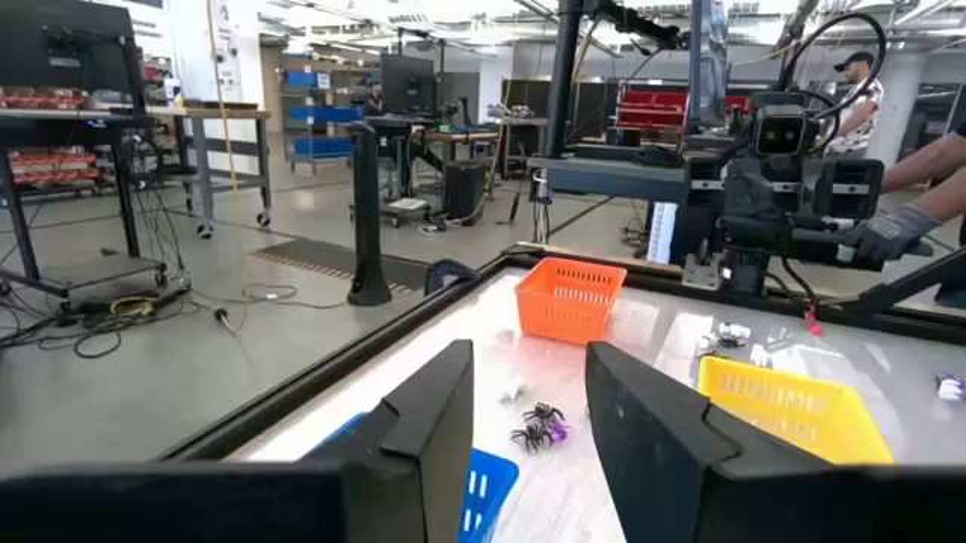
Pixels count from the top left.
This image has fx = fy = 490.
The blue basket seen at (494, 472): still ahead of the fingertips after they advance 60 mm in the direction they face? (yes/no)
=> yes
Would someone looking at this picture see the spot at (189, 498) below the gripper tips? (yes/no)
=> yes
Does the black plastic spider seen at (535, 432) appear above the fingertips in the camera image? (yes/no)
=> no
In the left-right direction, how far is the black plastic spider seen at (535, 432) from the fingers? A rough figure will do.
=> right: 3 cm
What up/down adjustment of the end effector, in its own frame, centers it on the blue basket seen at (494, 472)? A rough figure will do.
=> down: 14 cm
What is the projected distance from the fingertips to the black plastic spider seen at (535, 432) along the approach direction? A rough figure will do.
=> roughly 23 cm
